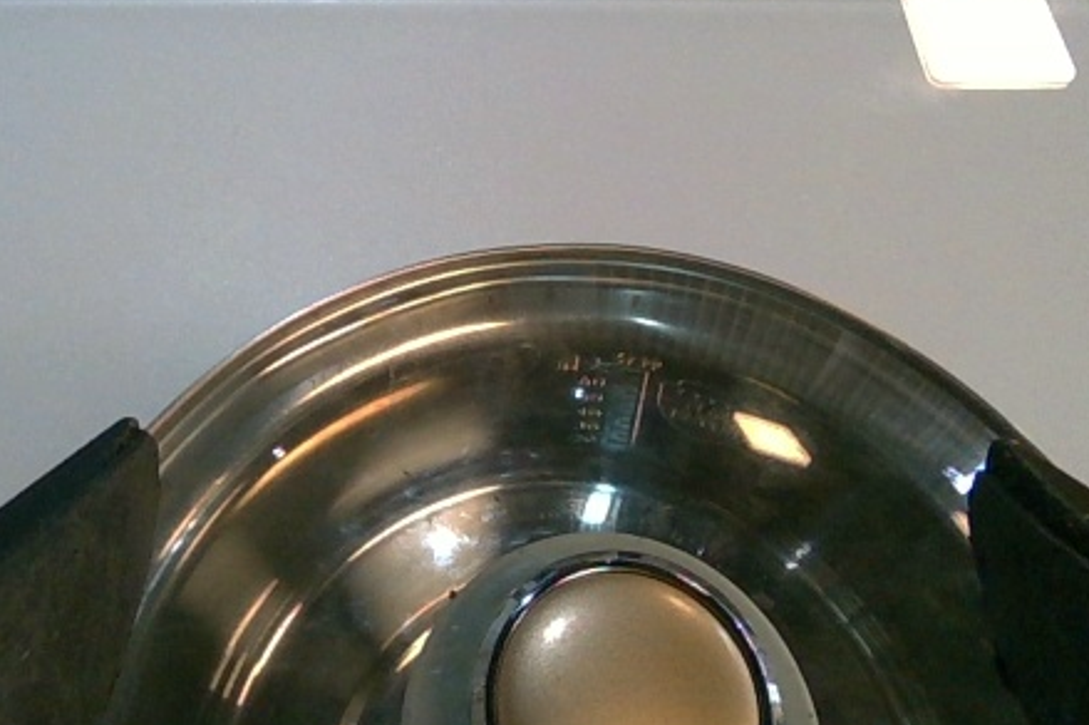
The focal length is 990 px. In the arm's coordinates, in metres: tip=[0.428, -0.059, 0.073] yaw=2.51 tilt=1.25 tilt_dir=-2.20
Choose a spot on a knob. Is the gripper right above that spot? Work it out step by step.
Knob: at (633, 701)
Going straight down, the gripper lands at: (530, 667)
Offset right in the picture ≈ 0.014 m
Offset up in the picture ≈ -0.004 m
Picture right, in the arm's axes = (cos(yaw), sin(yaw)) = (cos(2.51), sin(2.51)) = (-0.807, 0.590)
Picture up, in the arm's axes = (-sin(yaw), cos(yaw)) = (-0.590, -0.807)
Move = offset right × picture right + offset up × picture up = 0.014 × (-0.807, 0.590) + (-0.004) × (-0.590, -0.807) = (-0.009, 0.011) m
Goal = tip + move = (0.428, -0.059) + (-0.009, 0.011) = (0.419, -0.048) m
Length of the move = √((-0.009)² + 0.011²) = 0.014 m
Lined up (within 0.02 m)? 0.014 < 0.02, so yes
